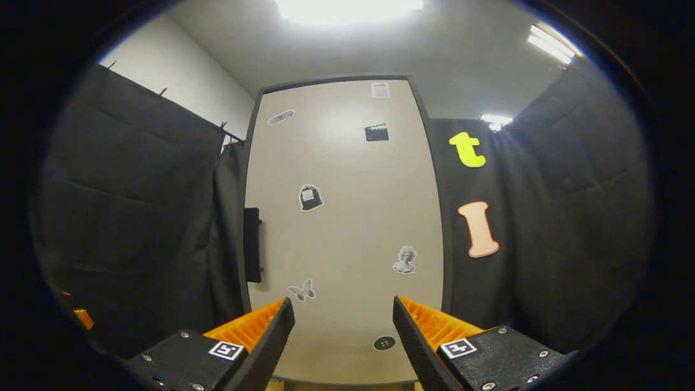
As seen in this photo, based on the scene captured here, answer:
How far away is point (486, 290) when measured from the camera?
2.298ft

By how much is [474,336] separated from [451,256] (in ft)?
0.85

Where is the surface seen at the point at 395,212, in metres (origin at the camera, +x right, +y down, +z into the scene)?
(0.078, 0.031, 0.324)

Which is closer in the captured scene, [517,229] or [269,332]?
[269,332]

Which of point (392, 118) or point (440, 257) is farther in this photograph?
point (392, 118)

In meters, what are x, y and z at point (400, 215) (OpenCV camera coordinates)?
(0.087, 0.036, 0.322)

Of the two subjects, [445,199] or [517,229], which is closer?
[445,199]

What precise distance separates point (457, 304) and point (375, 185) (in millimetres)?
837

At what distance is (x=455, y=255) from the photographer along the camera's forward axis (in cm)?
79.8

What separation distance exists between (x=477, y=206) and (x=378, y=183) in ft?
2.58

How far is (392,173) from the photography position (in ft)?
1.12

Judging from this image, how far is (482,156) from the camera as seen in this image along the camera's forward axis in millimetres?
956

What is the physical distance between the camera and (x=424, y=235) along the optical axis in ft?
1.01

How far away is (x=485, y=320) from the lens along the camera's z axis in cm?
64.7

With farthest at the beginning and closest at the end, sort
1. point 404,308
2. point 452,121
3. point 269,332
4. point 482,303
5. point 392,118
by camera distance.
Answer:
point 452,121 > point 482,303 > point 392,118 > point 404,308 > point 269,332

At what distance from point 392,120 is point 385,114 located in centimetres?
2.0

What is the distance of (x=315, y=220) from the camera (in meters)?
0.34

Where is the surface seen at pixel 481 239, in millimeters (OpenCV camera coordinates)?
(639, 223, 794)

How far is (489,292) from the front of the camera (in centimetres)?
69.4

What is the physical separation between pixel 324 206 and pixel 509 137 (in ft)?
3.90

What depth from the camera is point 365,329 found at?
28.3cm

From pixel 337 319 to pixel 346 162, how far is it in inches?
12.46

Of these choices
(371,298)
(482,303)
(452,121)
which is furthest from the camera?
(452,121)
